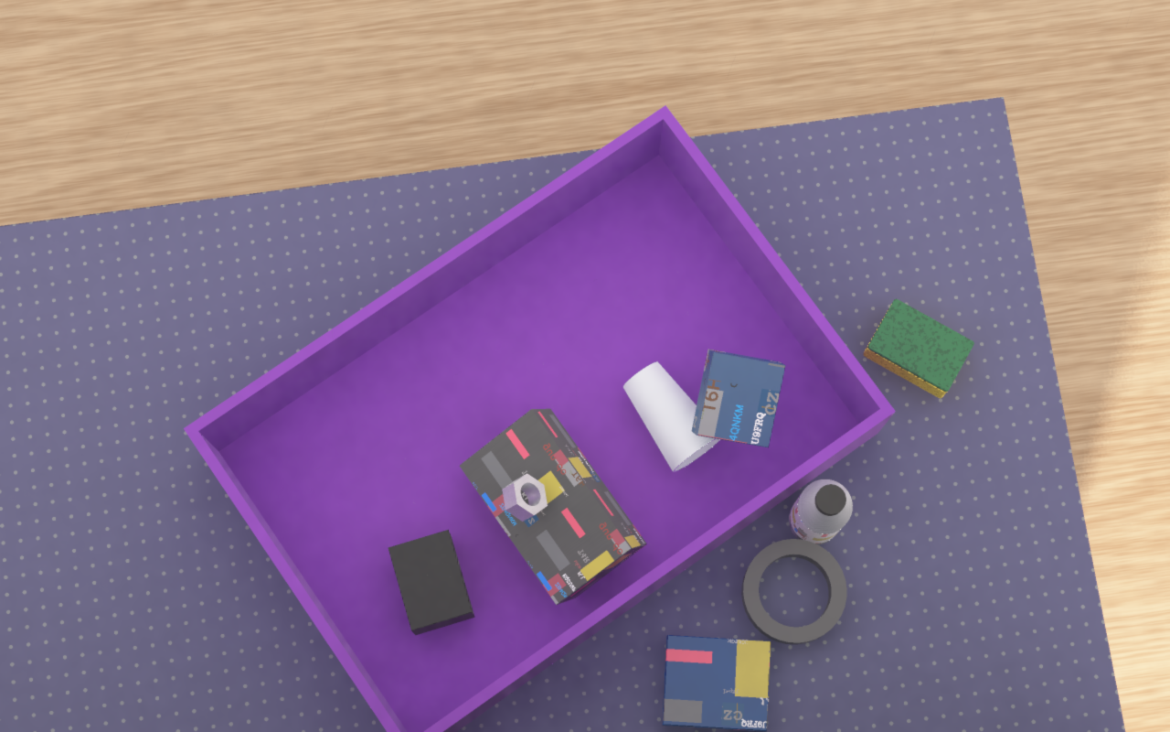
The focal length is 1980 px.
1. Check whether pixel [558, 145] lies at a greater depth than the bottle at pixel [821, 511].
Yes.
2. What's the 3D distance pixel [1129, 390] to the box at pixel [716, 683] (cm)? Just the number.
116
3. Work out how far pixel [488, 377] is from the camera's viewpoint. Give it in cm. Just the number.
214
